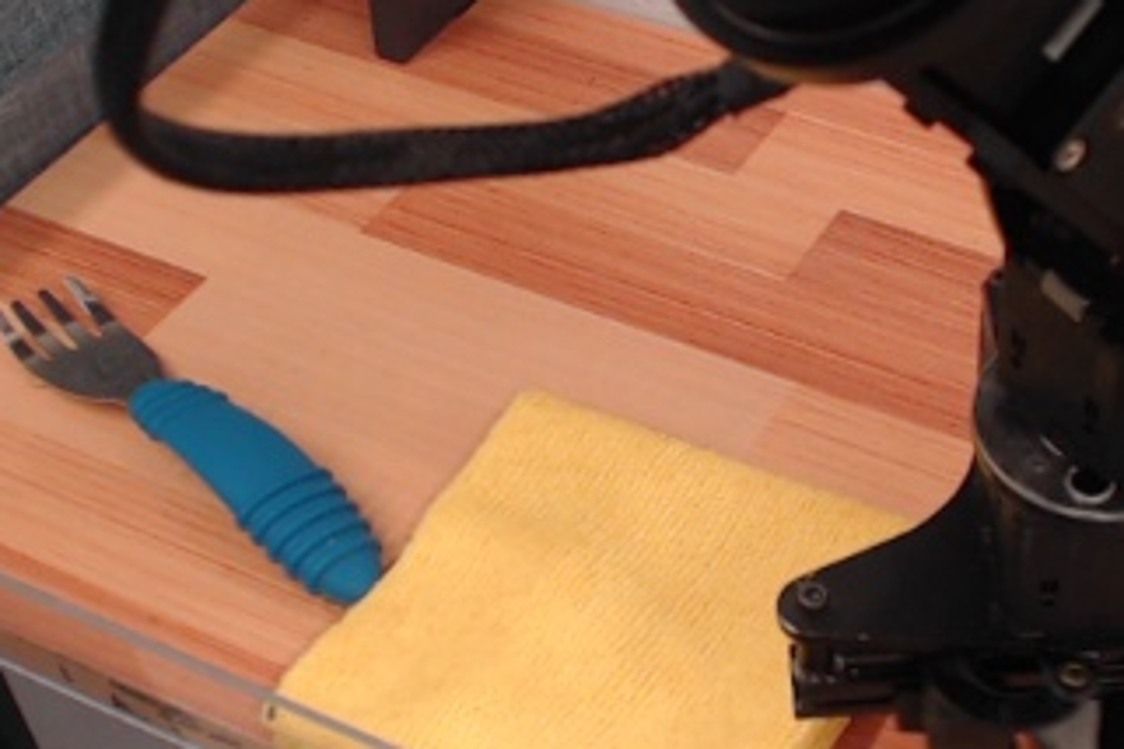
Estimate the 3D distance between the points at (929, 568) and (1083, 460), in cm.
5.5
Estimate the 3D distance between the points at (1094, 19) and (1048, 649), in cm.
14.0
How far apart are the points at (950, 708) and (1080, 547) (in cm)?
4.5
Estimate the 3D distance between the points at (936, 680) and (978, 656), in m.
0.008
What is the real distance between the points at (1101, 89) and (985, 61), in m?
0.017
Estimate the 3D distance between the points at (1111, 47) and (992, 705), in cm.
15.5
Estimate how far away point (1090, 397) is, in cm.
30.4
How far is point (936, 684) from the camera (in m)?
0.364
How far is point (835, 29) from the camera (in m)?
0.204
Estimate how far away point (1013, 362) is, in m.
0.318
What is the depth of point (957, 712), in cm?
36.2
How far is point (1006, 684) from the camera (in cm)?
36.8
